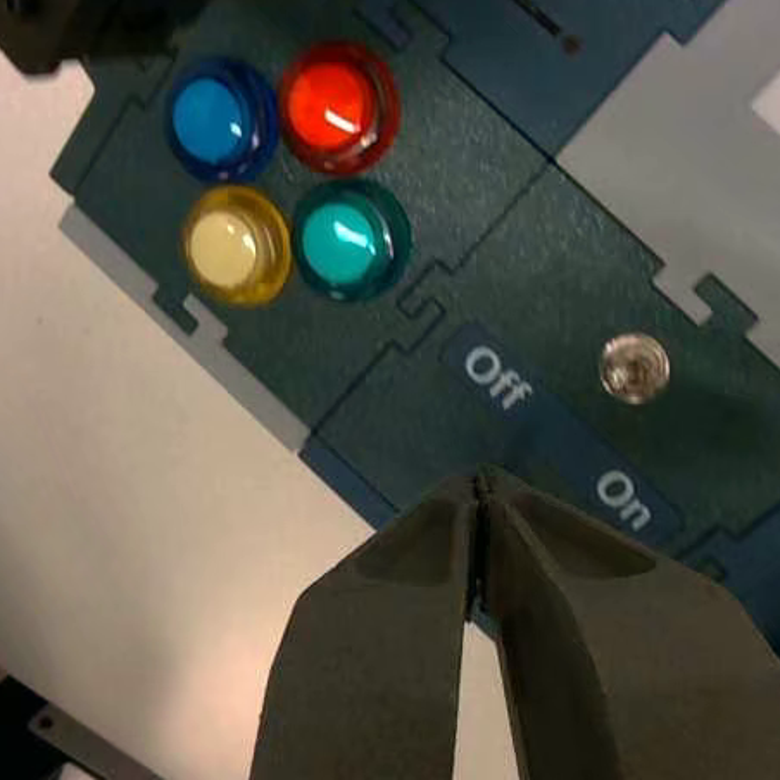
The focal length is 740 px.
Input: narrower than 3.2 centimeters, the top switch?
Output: yes
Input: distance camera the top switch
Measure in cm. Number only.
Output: 18.0
